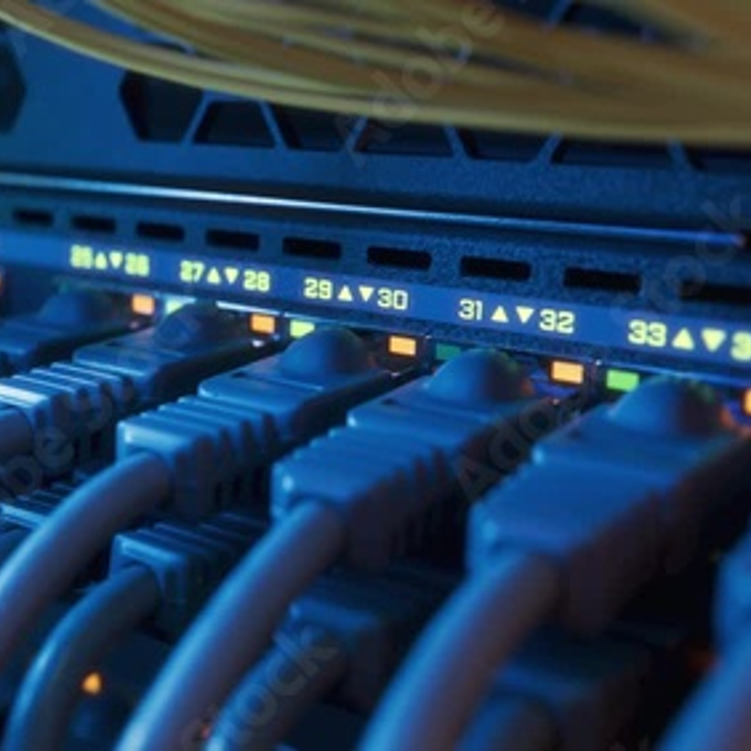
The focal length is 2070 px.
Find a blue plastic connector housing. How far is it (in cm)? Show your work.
Position in the image: (416, 454)
Opposite edges: (278, 520), (533, 390)
Apparent size = √((533 − 278)² + (520 − 390)²) = 286 px
True size ≈ 2.1 cm
Distance = focal length × true size / apparent size = 2070 × 2.1 / 286 = 15.2 cm
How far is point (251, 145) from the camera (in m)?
0.189
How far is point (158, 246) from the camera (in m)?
0.192
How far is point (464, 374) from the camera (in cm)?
16.0
